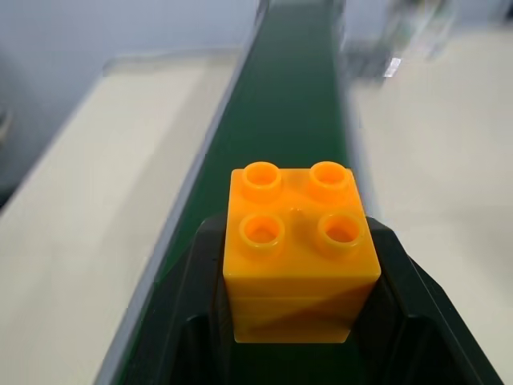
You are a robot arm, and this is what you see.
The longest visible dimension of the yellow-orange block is 4.4 cm.
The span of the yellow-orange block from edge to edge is 3.1 cm.
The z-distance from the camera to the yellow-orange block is 6.5 cm.
